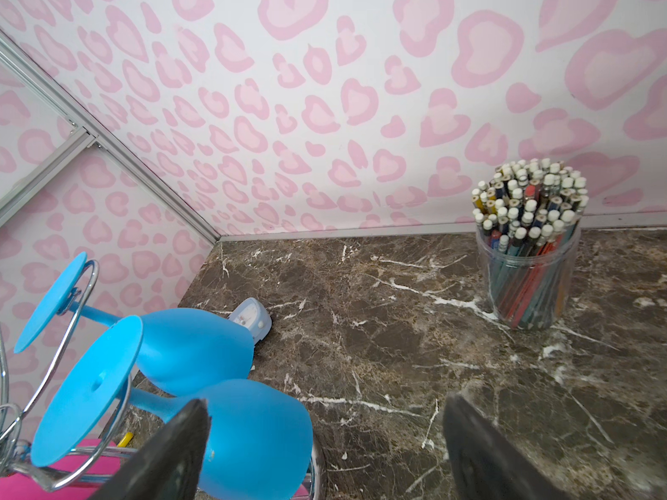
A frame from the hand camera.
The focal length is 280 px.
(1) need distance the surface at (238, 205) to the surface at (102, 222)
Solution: 33.1 centimetres
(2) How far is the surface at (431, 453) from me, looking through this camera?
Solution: 33.5 centimetres
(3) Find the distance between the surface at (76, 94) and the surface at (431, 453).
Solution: 90.8 centimetres
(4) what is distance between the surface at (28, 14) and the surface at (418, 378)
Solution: 85.5 centimetres
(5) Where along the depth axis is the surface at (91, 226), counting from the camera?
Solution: 66.5 centimetres
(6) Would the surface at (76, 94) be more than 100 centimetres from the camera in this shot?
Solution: No
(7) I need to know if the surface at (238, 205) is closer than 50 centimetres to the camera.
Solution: No
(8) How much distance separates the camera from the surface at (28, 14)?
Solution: 48.0 centimetres
